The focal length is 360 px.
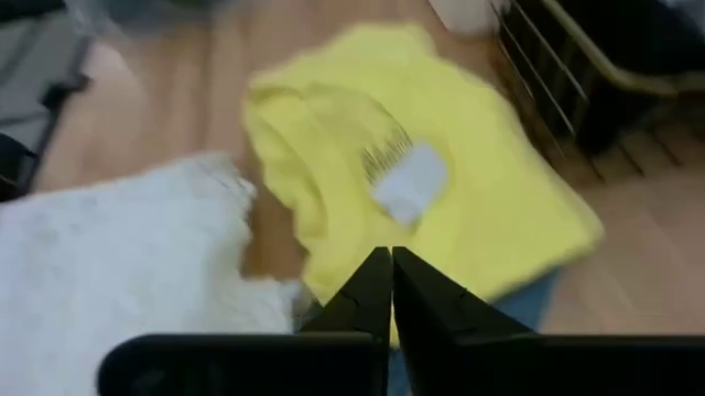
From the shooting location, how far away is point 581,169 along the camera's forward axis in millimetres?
275

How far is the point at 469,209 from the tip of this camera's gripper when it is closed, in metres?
0.123

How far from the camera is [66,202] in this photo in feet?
0.908

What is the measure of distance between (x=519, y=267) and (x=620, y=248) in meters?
0.095

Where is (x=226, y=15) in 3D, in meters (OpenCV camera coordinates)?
(-0.186, -0.267, 0.511)

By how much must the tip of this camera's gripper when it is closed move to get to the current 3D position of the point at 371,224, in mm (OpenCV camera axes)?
(0, -3, 110)

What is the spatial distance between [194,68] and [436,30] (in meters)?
0.305

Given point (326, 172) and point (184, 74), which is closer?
point (326, 172)

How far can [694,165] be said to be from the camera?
262 millimetres

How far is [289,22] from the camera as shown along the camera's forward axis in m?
0.478

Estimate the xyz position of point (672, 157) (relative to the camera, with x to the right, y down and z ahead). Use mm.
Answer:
(244, -32, 269)

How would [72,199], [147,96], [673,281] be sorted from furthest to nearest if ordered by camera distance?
1. [147,96]
2. [72,199]
3. [673,281]

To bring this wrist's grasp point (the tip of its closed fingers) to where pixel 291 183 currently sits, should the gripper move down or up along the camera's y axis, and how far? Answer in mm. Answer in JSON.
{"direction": "up", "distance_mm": 31}

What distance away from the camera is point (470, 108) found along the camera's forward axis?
244mm

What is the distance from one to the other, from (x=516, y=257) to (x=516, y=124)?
0.313ft

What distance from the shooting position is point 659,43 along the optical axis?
0.718 ft

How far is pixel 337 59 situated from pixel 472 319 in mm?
251

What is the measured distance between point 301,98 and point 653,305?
262 mm

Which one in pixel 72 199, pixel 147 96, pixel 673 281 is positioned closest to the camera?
pixel 673 281

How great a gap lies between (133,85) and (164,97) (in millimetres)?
66

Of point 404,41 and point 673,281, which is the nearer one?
point 673,281

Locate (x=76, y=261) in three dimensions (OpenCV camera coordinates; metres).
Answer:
(-0.170, 0.038, 0.214)

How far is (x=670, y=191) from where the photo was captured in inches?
9.98

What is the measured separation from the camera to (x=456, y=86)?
9.91 inches

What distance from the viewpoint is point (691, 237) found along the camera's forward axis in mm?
234

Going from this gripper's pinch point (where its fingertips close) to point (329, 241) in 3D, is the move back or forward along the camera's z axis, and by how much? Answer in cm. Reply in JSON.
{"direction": "forward", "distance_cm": 11.8}

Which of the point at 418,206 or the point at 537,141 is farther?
the point at 537,141
